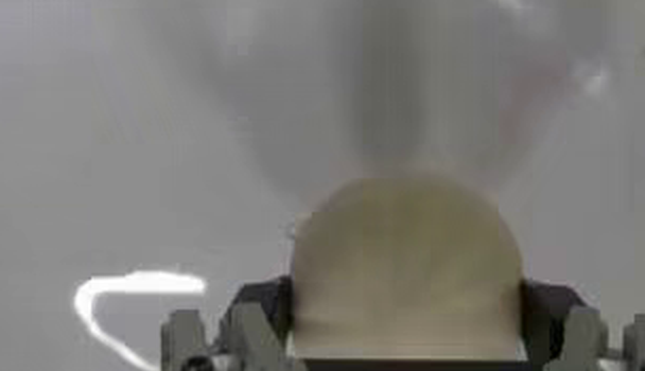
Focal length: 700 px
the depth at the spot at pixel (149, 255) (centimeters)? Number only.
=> 29.5
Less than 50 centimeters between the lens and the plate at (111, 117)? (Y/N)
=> Y
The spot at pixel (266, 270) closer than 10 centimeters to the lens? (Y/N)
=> N
